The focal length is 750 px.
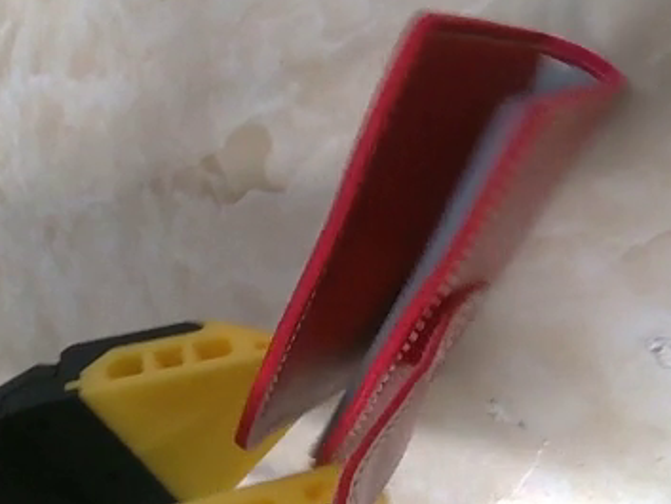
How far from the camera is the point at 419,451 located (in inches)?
9.12

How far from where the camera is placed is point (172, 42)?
0.960 ft

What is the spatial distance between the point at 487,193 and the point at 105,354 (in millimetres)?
115

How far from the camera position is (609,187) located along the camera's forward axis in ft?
0.601

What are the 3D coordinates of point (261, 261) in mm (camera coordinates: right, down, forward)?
(-27, 4, 271)

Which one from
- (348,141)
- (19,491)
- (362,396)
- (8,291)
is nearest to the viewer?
(362,396)

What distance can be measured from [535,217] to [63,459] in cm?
13.8

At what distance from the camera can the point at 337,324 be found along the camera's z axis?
0.165m

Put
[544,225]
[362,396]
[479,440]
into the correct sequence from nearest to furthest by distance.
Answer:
[362,396] → [544,225] → [479,440]

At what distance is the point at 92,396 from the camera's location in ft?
0.614

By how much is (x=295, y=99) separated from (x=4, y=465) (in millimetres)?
142

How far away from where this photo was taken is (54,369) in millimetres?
198

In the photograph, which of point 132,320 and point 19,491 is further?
point 132,320

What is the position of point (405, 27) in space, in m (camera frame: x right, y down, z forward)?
(0.020, -0.065, 0.218)

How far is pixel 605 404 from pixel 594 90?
0.079 m

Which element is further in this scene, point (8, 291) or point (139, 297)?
point (8, 291)

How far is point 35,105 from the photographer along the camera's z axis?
370 millimetres

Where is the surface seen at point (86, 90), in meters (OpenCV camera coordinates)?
(-0.112, -0.073, 0.338)

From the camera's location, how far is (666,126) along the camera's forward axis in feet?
0.567

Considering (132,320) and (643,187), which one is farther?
(132,320)

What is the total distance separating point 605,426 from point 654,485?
0.018 metres

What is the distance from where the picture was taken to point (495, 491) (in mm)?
214

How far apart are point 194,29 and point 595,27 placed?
0.156m
